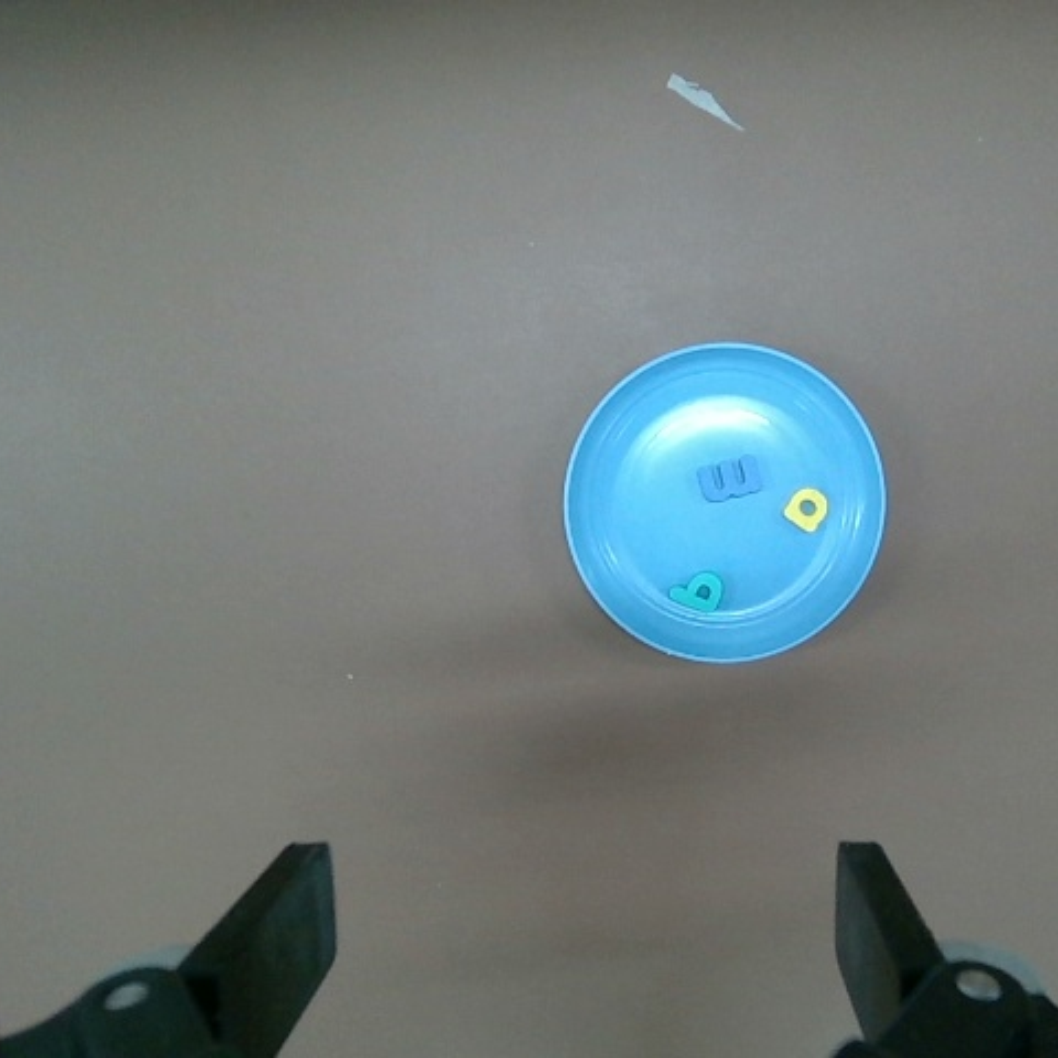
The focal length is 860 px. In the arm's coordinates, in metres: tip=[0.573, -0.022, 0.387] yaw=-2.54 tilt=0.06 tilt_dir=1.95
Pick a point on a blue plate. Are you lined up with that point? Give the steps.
Blue plate: at (726, 474)
Spot straight below the gripper: (634, 548)
Gap right in the picture ~ 0.059 m
Gap up in the picture ~ 0.046 m
Picture right, in the arm's axes = (cos(yaw), sin(yaw)) = (cos(-2.54), sin(-2.54)) = (-0.824, -0.566)
Picture up, in the arm's axes = (-sin(yaw), cos(yaw)) = (0.566, -0.824)
Move = gap right * picture right + gap up * picture up = 0.059 * (-0.824, -0.566) + 0.046 * (0.566, -0.824) = (-0.023, -0.071) m
New position = tip + move = (0.573, -0.022) + (-0.023, -0.071) = (0.550, -0.093) m
Length of the move = sqrt((-0.023)**2 + (-0.071)**2) = 0.075 m
Lined up (within 0.02 m)? 0.075 >= 0.02, so no
